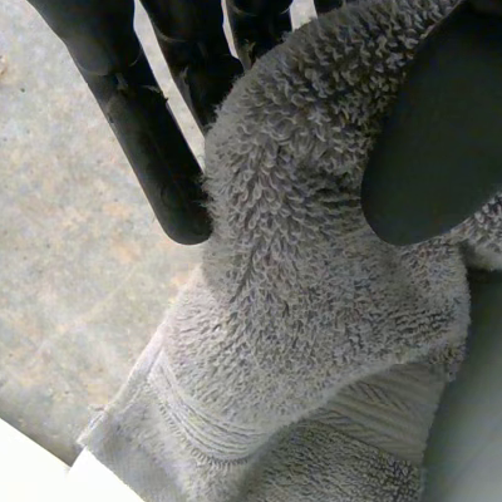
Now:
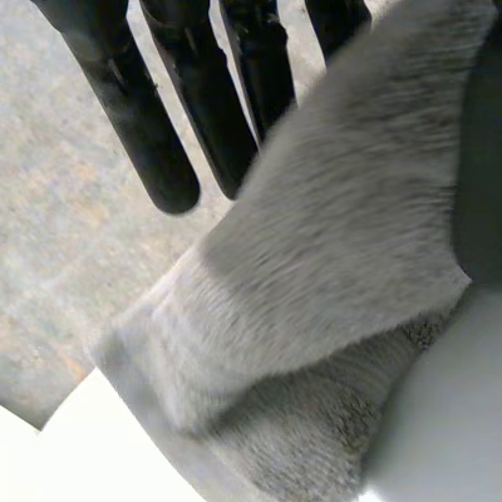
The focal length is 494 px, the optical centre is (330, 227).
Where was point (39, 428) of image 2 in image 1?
[69, 464]
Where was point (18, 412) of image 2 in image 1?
[49, 447]
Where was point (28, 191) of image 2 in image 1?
[63, 228]
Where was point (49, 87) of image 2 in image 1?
[85, 128]
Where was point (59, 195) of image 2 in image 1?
[93, 231]
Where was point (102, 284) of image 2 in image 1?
[132, 319]
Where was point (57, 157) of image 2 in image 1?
[91, 195]
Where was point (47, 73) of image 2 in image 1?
[83, 114]
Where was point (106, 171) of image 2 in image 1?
[138, 208]
